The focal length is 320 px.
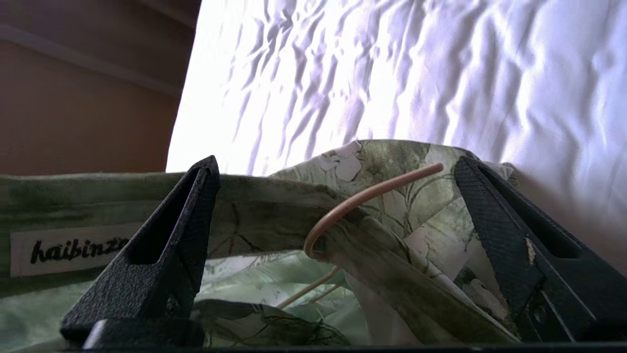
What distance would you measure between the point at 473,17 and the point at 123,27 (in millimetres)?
1497

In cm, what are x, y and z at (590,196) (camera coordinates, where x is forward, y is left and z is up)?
(27.7, -24.6, -1.5)

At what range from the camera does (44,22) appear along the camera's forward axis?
119.5 centimetres

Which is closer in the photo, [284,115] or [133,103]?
[284,115]

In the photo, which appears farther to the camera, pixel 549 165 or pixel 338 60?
pixel 338 60

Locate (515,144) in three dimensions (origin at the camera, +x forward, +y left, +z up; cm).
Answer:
(32.4, -20.8, 3.6)

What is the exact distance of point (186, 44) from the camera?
154.3 cm

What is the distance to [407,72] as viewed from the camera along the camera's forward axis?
0.406 metres

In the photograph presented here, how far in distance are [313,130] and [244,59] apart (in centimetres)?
24.2

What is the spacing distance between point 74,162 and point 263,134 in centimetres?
131.2

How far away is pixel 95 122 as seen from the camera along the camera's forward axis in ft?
4.666

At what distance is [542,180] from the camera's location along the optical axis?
0.305 meters

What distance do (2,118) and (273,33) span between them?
1.303 metres

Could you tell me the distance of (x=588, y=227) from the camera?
27.7 centimetres

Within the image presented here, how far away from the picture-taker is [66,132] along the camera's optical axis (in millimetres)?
1362

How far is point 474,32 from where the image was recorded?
358 millimetres

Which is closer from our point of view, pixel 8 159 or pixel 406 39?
pixel 406 39
